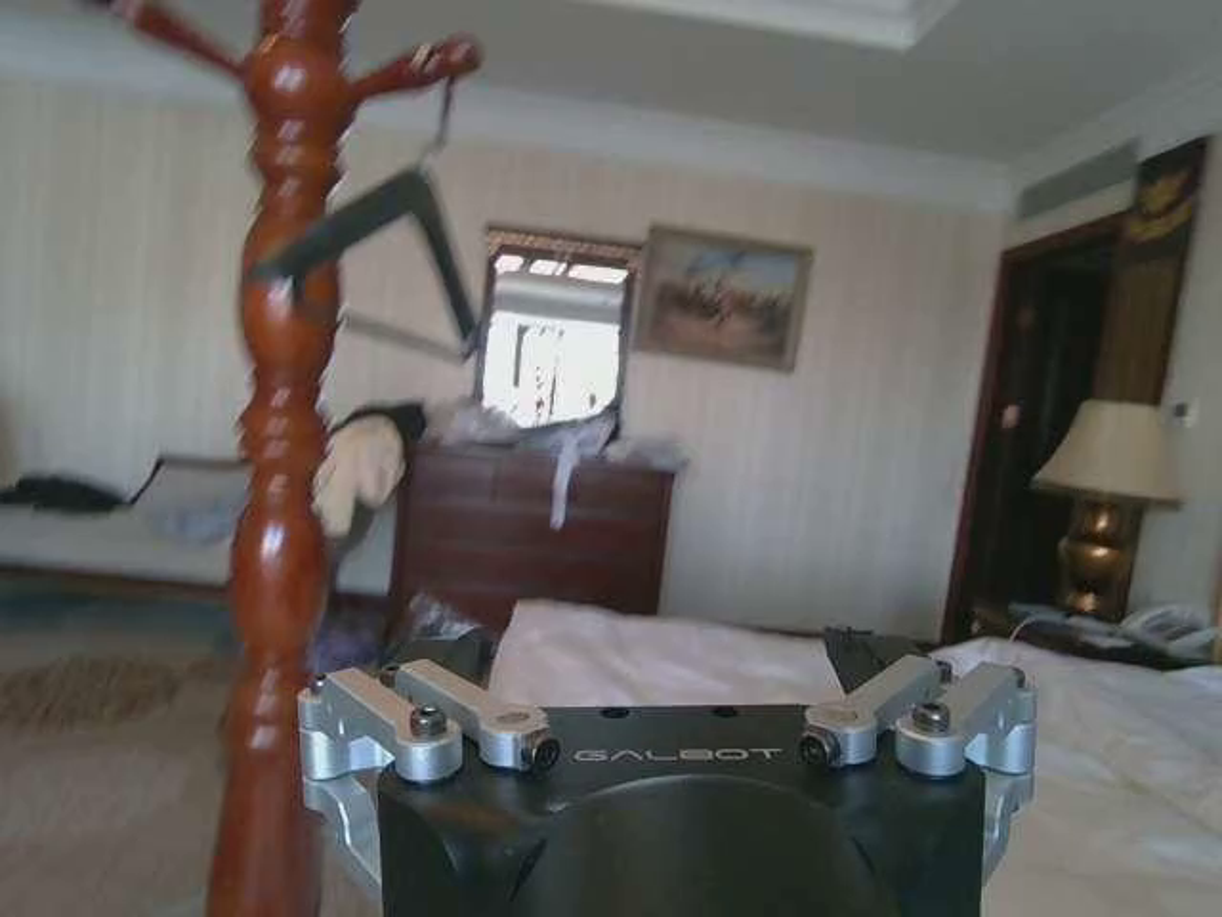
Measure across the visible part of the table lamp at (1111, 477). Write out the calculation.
True size ≈ 63.0 cm
Edges: (1062, 575), (1147, 406)
Size in pixels = √((1147 - 1062)² + (575 - 406)²) = 189 px
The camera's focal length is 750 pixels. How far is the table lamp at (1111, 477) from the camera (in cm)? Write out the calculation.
Depth = focal length · true size / size in pixels = 750 · 63.0 / 189 = 250.0 cm
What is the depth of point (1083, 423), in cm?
255.0
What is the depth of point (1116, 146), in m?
3.015
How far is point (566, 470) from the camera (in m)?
3.184
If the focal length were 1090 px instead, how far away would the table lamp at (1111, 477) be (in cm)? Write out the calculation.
Depth = focal length · true size / size in pixels = 1090 · 63.0 / 189 = 363.3 cm
